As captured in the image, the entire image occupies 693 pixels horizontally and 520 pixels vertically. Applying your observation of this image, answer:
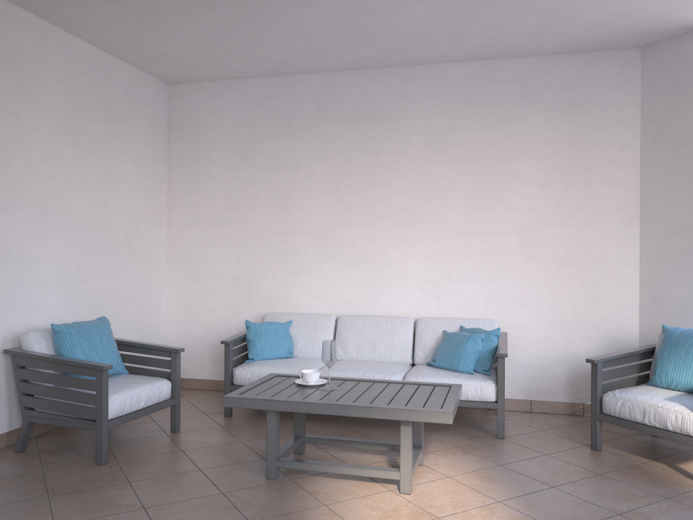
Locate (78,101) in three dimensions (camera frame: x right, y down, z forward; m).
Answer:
(-2.03, -1.20, 4.54)

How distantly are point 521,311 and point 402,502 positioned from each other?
232 cm

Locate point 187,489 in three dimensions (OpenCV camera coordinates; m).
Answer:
(-0.85, 1.23, 3.21)

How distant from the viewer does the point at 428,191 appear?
5104mm

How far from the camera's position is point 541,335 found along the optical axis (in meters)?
4.87

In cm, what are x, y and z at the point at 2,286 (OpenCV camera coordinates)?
(-222, 17, 387)

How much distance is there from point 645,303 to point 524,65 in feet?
6.97

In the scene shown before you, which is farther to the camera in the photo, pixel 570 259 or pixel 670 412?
pixel 570 259

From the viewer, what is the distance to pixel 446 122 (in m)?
5.07

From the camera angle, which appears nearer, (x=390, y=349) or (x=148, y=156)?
(x=390, y=349)

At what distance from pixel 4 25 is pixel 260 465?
3.24 metres

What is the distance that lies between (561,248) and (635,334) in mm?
866

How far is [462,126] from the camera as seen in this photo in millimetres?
5029

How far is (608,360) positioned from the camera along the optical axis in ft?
13.0

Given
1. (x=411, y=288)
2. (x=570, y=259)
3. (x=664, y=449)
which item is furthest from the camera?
(x=411, y=288)

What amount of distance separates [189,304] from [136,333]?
59cm

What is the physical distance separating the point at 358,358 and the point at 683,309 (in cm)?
246

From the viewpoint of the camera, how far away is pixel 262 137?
549 centimetres

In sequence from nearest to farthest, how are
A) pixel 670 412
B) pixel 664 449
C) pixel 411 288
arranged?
pixel 670 412 < pixel 664 449 < pixel 411 288

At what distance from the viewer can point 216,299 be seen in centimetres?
561

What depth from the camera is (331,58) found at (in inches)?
196

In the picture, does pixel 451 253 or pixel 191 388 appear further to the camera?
pixel 191 388

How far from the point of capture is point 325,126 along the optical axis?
534 centimetres
